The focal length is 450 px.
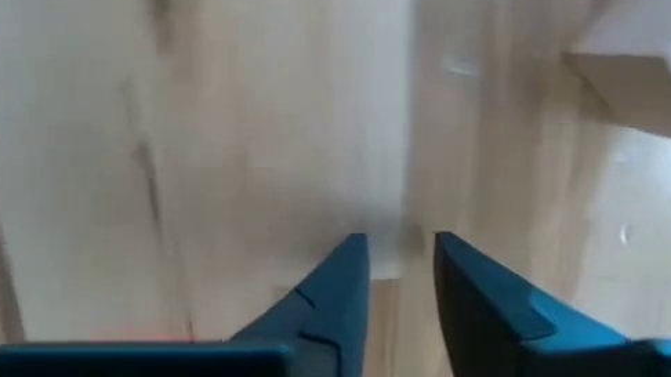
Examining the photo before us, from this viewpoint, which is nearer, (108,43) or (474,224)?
(108,43)

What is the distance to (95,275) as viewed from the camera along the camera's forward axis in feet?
0.346

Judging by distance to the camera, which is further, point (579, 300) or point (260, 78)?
point (579, 300)

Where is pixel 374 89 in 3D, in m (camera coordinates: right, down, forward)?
(0.009, -0.023, 0.101)

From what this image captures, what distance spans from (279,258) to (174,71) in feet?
0.160

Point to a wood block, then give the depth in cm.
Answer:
(660,76), 8.4 cm

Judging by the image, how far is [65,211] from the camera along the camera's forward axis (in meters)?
0.100

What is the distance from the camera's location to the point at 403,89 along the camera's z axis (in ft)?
0.336

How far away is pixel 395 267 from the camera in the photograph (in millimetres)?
115

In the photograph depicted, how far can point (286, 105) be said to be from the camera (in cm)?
10.0

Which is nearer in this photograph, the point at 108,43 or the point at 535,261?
the point at 108,43

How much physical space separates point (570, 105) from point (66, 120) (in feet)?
0.380

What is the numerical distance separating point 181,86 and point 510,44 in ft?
0.246

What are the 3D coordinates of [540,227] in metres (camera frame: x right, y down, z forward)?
(0.055, 0.010, 0.117)

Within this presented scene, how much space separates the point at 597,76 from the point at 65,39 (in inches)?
4.56

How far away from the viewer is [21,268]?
102mm

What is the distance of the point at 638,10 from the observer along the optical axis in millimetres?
92

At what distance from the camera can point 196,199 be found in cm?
10.4
